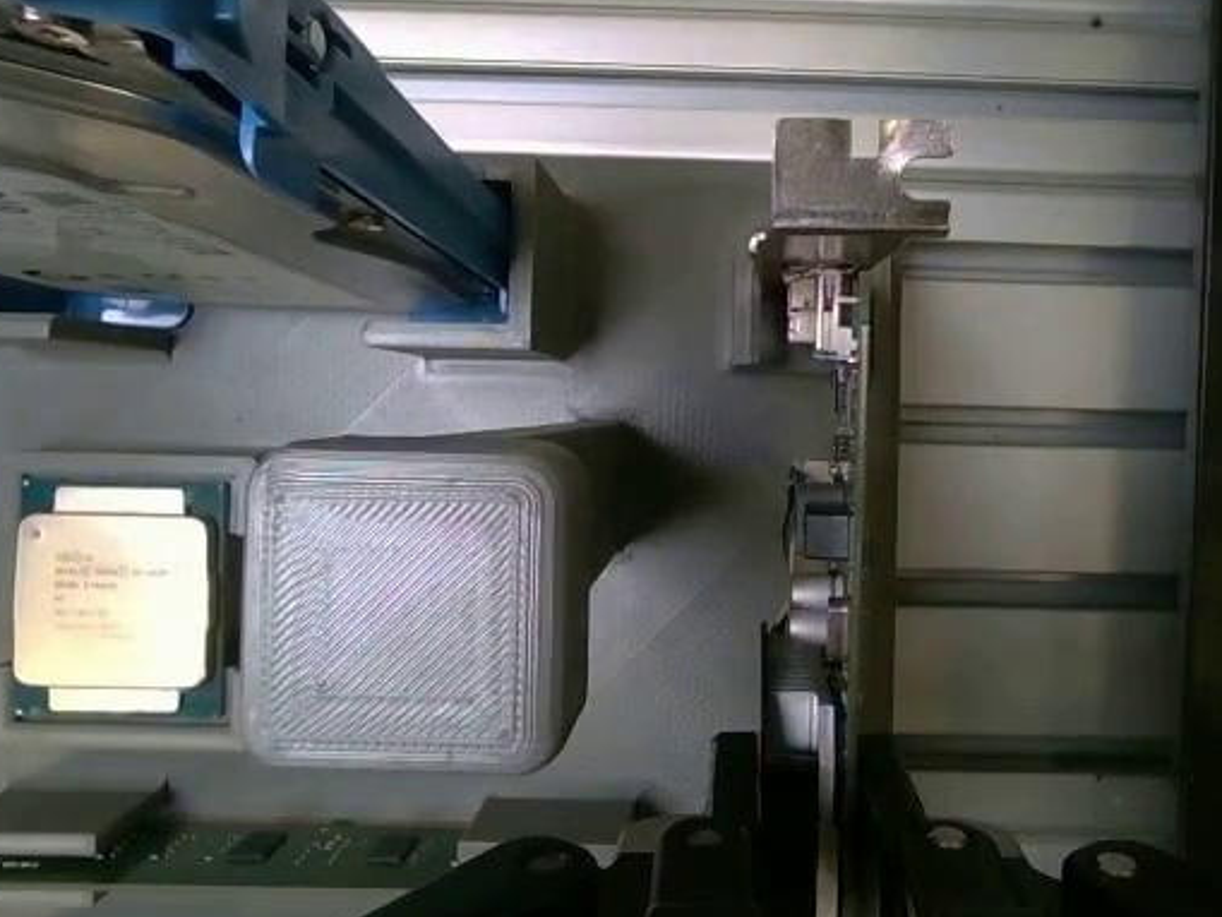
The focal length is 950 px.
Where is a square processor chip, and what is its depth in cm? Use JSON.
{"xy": [114, 601], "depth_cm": 20.2}
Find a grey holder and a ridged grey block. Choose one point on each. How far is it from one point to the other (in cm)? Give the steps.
Grey holder: pixel (661, 366), depth ≈ 22.1 cm
Ridged grey block: pixel (411, 596), depth ≈ 7.8 cm
Difference in the image plane ≈ 2.6 cm
Depth difference = 22.1 - 7.8 = 14.3 cm
Straight-line distance = sqrt(difference in the image plane^2 + depth difference^2) = sqrt(2.6^2 + 14.3^2) = 14.5 cm
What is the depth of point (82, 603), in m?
0.201
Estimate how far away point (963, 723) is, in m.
0.226
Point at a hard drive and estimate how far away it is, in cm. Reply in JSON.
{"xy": [109, 171], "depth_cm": 10.1}
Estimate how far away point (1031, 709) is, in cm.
22.6
